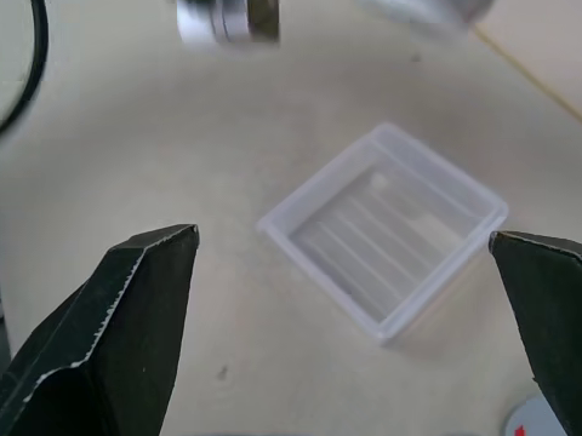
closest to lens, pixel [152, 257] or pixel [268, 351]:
Pixel [152, 257]
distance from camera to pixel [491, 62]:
33.8 centimeters
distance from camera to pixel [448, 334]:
25.1 centimeters
